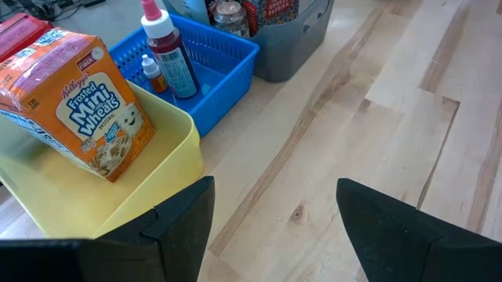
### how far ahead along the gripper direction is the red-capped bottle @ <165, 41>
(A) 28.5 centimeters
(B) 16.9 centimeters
(B)

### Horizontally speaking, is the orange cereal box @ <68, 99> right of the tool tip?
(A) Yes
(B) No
(B)

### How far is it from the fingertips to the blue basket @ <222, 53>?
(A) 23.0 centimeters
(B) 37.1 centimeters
(A)

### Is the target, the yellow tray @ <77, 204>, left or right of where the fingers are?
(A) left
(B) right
(A)

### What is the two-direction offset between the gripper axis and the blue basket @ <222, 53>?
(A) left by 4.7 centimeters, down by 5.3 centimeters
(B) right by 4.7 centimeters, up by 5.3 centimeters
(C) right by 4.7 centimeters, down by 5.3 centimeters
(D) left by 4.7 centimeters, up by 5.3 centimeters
(D)

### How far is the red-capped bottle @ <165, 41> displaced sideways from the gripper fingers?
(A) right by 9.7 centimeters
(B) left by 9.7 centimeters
(B)

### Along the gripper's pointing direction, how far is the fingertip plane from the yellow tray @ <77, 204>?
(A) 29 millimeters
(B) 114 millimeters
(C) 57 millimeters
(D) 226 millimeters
(B)

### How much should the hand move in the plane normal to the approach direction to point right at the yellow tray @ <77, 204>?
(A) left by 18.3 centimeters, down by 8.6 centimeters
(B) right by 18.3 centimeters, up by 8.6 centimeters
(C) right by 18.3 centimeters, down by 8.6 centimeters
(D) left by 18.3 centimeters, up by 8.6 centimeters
(A)

